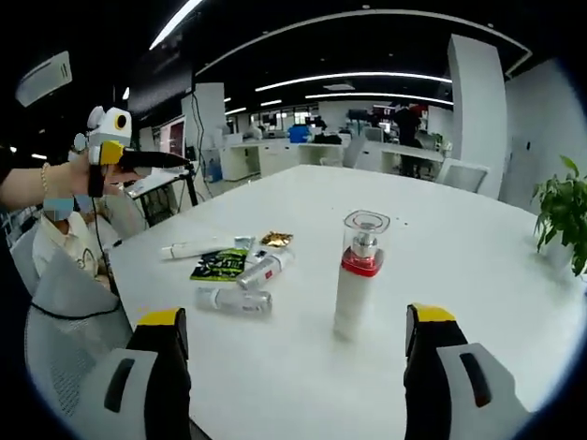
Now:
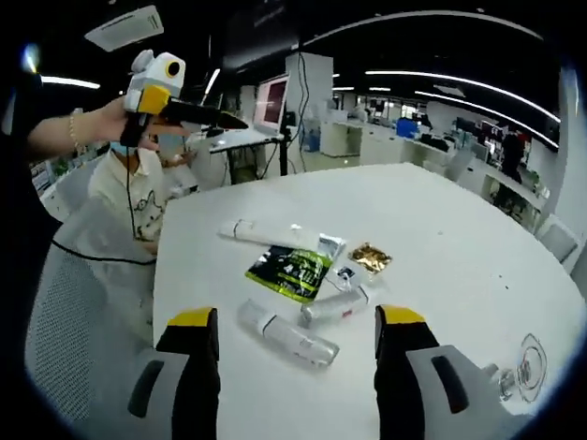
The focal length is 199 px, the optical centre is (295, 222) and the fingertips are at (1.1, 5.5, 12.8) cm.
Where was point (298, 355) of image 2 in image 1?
[245, 308]
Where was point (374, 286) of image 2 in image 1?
[283, 252]
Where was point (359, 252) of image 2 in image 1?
[267, 239]
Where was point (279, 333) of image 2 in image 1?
[227, 297]
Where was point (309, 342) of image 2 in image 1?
[249, 297]
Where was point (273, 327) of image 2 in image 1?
[221, 295]
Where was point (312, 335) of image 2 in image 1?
[249, 292]
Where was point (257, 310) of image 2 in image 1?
[207, 291]
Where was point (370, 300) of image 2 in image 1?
[281, 261]
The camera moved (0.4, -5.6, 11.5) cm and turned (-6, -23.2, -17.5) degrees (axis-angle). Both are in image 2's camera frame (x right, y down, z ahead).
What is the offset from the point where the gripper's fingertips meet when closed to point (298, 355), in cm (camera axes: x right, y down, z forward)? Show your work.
Same point in image 1: (245, 308)
Lens distortion: too large to triangulate
Estimated depth ≈ 17.7 cm
Right of the camera ≈ 0.3 cm
Down from the camera ≈ 14.2 cm
Offset = (right, down, depth) - fingertips = (0.3, 14.2, 17.7) - (1.1, 5.5, 12.8) = (-0.8, 8.7, 4.9) cm
Between the fingers? no
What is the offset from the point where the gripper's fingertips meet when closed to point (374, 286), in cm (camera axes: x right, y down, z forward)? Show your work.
Same point in image 1: (283, 252)
Lens distortion: too large to triangulate
Estimated depth ≈ 25.9 cm
Right of the camera ≈ 11.4 cm
Down from the camera ≈ 9.2 cm
Offset = (right, down, depth) - fingertips = (11.4, 9.2, 25.9) - (1.1, 5.5, 12.8) = (10.3, 3.7, 13.1) cm
Between the fingers? no
